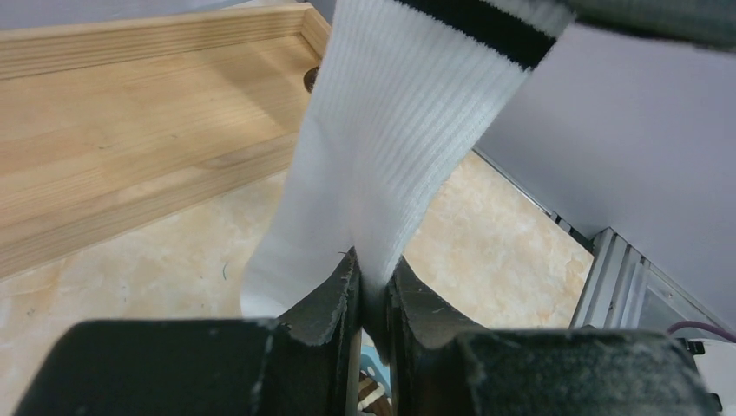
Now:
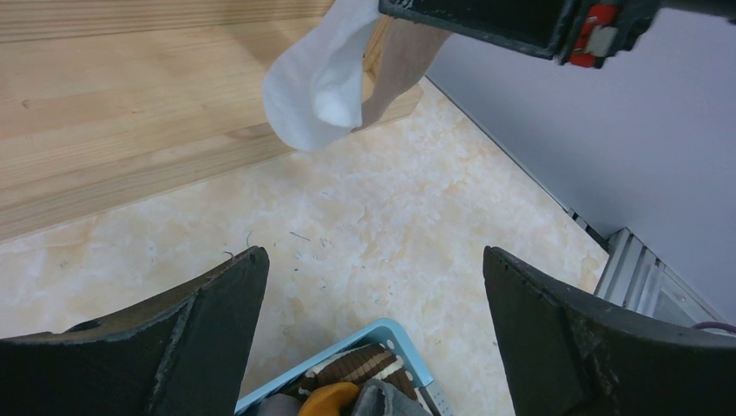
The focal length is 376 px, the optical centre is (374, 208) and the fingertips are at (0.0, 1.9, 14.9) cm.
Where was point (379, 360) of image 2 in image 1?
[360, 389]
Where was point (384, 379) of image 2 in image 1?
[365, 408]
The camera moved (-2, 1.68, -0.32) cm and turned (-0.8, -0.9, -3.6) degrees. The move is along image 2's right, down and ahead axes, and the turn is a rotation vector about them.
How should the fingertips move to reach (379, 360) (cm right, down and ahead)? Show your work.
Same point in image 1: (360, 389)
Lens distortion: small
Corrected for the turn = (360, 389) rotated by (0.8, 0.9, 3.6) degrees = (355, 381)
Disparity in x = 355 − 379 = -24 px
Pixels from centre = 355 − 374 = -19 px
Depth = (focal length × move right − pixels from centre × move ahead) ÷ disparity = (376 × (-2) − (-19) × (-0.32)) ÷ (-24) = (-752 − 6.08) ÷ (-24) = -758.08 ÷ (-24) = 31.6 cm
Right of the camera = (x − centre x) × depth ÷ focal length = (379 − 374) × 31.6 ÷ 376 = 0.4 cm
Down from the camera = (y − centre y) × depth ÷ focal length = (360 − 208) × 31.6 ÷ 376 = 12.8 cm
From the fingertips = (right, down, depth) − fingertips = (0.4, 12.8, 31.6) − (0.0, 1.9, 14.9) = (0.4, 10.9, 16.7) cm
If I closed now, would that point be between the fingertips? no
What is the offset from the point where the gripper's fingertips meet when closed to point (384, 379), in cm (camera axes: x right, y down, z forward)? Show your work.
Same point in image 1: (365, 408)
Lens distortion: small
Corrected for the turn = (365, 408) rotated by (0.8, 0.9, 3.6) degrees = (359, 400)
Disparity in x = 359 − 384 = -25 px
Pixels from centre = 359 − 374 = -15 px
Depth = (focal length × move right − pixels from centre × move ahead) ÷ disparity = (376 × (-2) − (-15) × (-0.32)) ÷ (-25) = (-752 − 4.8) ÷ (-25) = -756.8 ÷ (-25) = 30.3 cm
Right of the camera ≈ 0.9 cm
Down from the camera ≈ 13.9 cm
From the fingertips = (right, down, depth) − fingertips = (0.9, 13.9, 30.3) − (0.0, 1.9, 14.9) = (0.9, 12.0, 15.4) cm
If I closed now, would that point be between the fingertips? no
